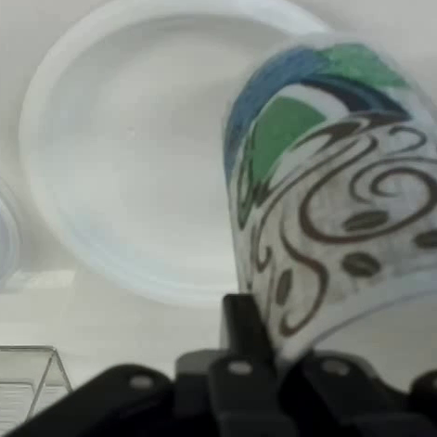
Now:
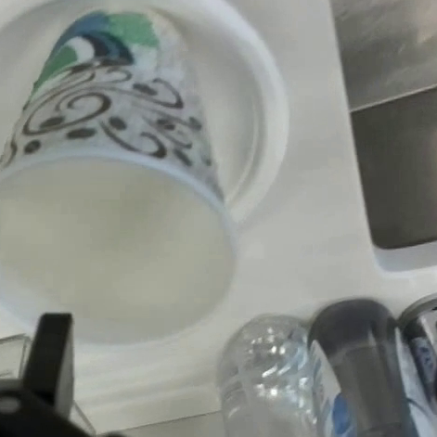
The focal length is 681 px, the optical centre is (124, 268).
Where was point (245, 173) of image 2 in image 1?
hidden
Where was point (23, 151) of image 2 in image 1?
moved
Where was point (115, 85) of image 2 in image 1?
moved
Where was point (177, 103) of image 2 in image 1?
moved
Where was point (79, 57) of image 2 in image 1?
moved
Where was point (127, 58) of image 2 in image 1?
moved
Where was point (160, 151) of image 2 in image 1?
moved
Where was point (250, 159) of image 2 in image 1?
hidden
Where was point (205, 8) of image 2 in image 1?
hidden
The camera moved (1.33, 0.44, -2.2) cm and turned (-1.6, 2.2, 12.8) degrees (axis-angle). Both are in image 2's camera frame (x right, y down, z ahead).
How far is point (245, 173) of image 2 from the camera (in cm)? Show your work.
Match in image 1: hidden, so can't triangulate
Depth by eye ≈ 31.8 cm
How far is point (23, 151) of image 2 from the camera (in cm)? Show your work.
Match in image 1: it moved, so can't triangulate
Depth by eye ≈ 19.3 cm
